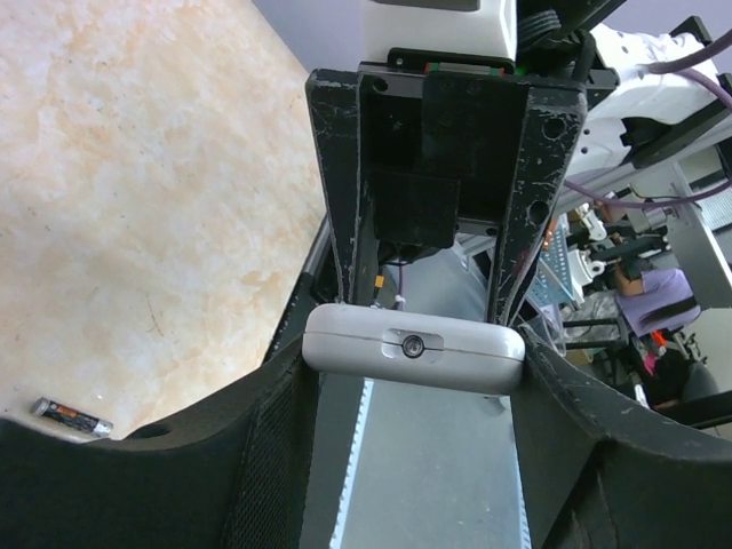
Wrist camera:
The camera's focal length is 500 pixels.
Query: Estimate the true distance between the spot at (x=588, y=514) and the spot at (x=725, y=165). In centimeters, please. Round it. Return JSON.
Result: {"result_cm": 95}
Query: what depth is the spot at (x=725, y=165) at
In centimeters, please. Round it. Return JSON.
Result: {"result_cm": 79}
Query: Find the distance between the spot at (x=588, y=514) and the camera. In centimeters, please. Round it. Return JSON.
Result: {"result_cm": 8}
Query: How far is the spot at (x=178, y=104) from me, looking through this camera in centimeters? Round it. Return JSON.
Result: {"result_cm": 49}
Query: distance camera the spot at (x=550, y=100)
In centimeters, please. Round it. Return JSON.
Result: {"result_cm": 17}
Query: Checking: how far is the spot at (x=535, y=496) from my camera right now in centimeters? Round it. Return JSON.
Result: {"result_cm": 11}
